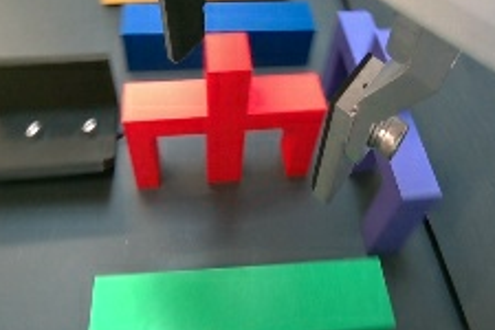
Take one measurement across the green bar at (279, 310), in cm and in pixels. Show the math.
Physical size: about 19.6 cm
Edges: (91, 323), (387, 303)
Size in the image = sqrt((387 - 91)^2 + (323 - 303)^2) = 297 px
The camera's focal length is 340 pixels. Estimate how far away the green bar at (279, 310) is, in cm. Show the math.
Distance = focal length * physical size / size in the image = 340 * 19.6 / 297 = 22.4 cm
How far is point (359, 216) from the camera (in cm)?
30.5
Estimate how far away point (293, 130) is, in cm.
28.5
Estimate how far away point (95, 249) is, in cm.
27.7
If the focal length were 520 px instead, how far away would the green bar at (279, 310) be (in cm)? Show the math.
Distance = focal length * physical size / size in the image = 520 * 19.6 / 297 = 34.3 cm
